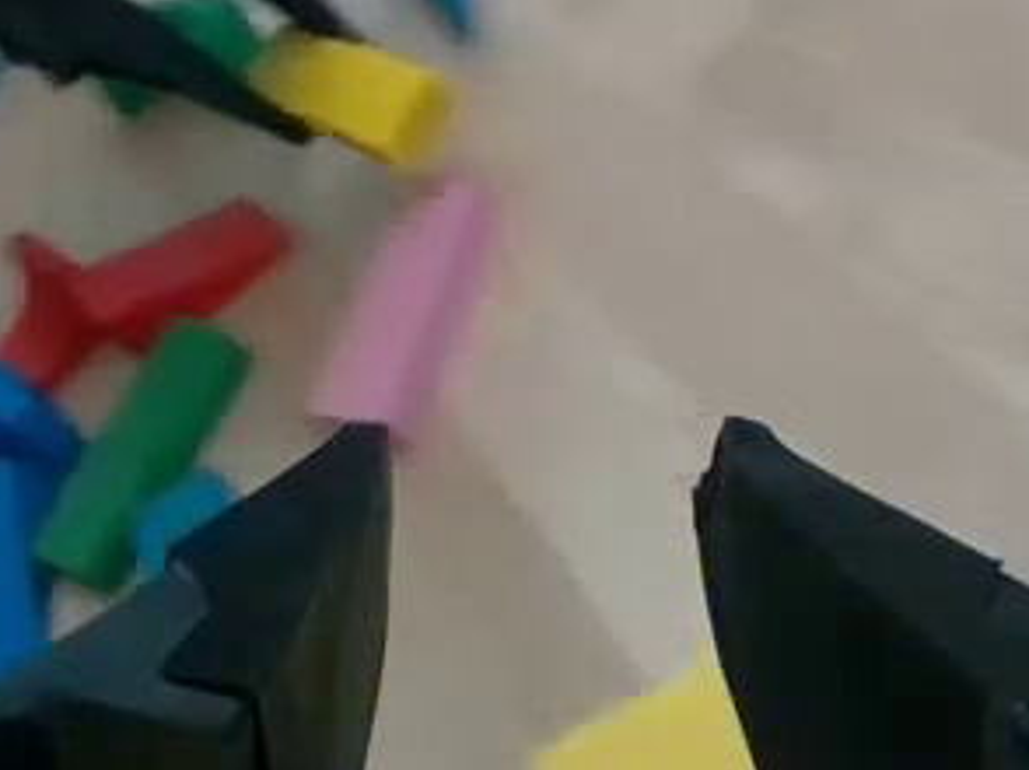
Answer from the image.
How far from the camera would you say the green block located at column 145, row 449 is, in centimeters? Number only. 29.8
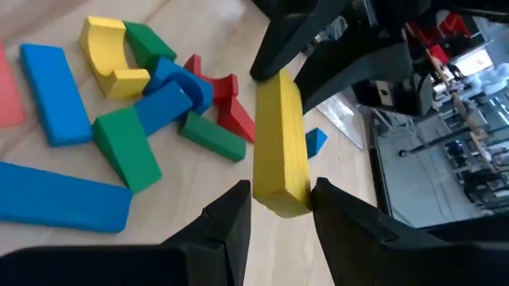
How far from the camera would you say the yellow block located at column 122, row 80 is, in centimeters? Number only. 20.4
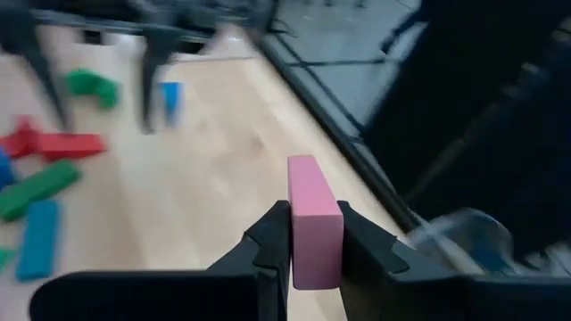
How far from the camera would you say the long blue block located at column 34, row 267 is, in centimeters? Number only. 23.9
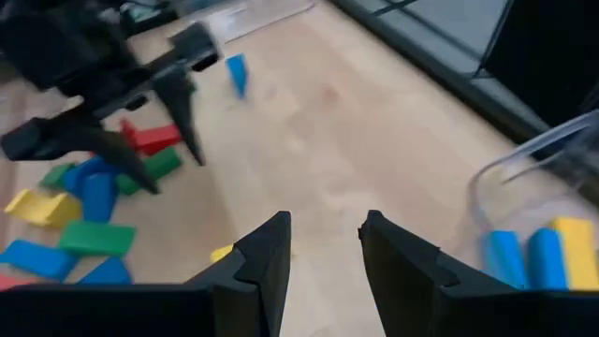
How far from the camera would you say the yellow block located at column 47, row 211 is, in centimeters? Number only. 31.3
